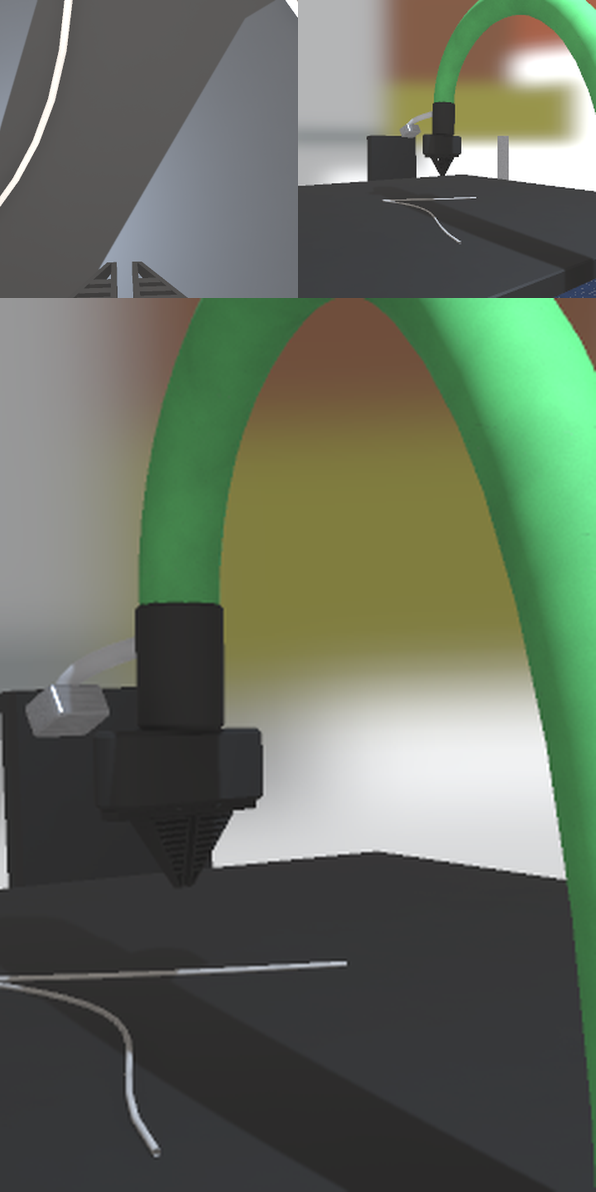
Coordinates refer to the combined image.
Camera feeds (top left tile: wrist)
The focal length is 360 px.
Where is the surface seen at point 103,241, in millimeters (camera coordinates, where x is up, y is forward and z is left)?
(-59, 231, 29)

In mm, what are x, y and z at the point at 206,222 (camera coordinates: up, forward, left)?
(-45, 228, -35)

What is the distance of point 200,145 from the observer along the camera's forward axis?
8.03 inches

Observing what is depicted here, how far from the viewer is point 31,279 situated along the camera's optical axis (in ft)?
0.794

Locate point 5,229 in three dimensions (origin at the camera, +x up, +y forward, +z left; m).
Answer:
(-0.051, 0.222, 0.090)

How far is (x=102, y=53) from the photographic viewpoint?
0.582ft

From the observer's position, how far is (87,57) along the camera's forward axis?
0.583 feet

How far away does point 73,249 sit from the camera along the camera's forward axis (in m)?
0.232

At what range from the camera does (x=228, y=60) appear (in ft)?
0.603

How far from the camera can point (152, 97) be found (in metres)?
0.189

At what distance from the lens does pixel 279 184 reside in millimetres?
219

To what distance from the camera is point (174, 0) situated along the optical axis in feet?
0.554
